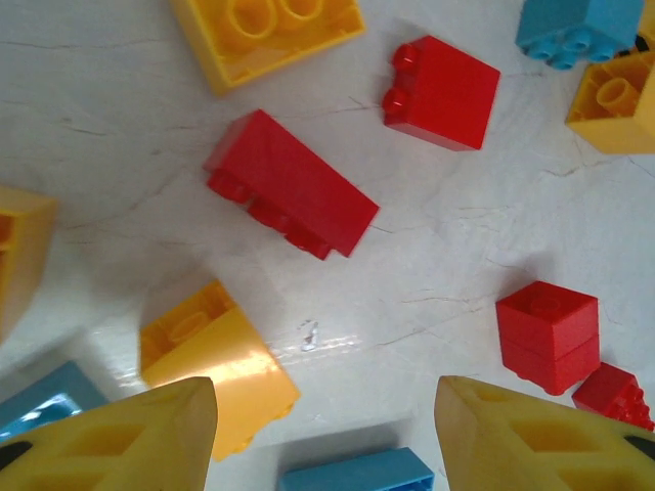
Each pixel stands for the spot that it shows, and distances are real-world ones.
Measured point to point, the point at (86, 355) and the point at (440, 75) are 15.4 centimeters apart.
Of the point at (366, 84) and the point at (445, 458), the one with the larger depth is the point at (366, 84).
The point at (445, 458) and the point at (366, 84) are 12.5 centimeters apart.
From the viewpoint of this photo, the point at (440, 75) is 14.5 centimeters away.
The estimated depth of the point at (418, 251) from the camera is 17.5 centimeters.
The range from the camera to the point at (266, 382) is 12.0 centimeters.
